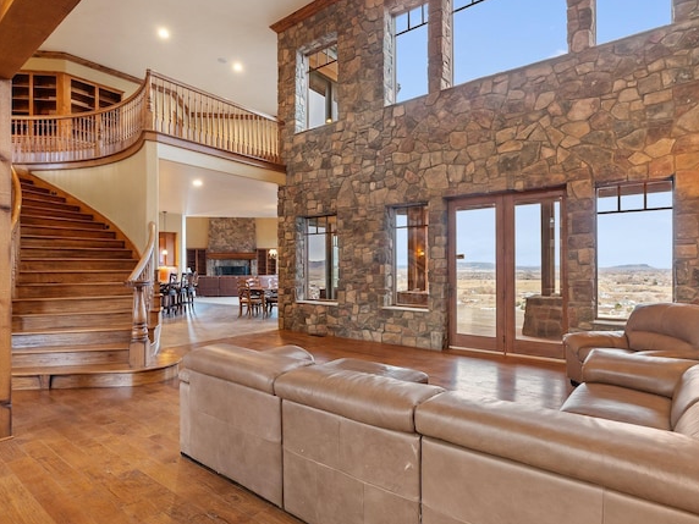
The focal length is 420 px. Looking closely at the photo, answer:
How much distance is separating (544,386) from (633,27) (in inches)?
155

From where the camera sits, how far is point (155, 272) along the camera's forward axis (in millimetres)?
5336

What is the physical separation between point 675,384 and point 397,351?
12.0 feet

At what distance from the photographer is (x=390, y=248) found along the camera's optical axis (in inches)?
250

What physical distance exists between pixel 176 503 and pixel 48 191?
7513 millimetres

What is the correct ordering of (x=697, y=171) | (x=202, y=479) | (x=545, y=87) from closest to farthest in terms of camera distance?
(x=202, y=479) < (x=697, y=171) < (x=545, y=87)

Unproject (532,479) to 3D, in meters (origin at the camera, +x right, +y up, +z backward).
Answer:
(0.50, -0.59, -1.11)

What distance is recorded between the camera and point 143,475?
2.29m

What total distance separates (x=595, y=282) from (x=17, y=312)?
6.39 meters

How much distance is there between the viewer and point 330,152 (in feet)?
22.8

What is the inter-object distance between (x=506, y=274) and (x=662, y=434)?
4423mm

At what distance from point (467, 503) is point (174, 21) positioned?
9101 millimetres

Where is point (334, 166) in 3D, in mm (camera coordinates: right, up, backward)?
(-244, 1570, -6900)

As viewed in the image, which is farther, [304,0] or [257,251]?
[257,251]

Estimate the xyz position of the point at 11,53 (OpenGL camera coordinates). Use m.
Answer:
(-2.01, 1.24, -2.57)

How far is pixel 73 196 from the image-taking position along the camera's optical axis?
24.7 ft

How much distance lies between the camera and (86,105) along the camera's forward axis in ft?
31.9

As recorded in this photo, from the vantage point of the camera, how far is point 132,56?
9.40 meters

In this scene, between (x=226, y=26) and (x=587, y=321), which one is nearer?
(x=587, y=321)

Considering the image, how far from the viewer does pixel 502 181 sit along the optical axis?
5.12 meters

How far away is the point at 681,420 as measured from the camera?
154cm

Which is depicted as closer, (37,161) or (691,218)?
(691,218)

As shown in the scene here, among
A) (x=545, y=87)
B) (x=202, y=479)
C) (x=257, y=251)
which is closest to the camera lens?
(x=202, y=479)
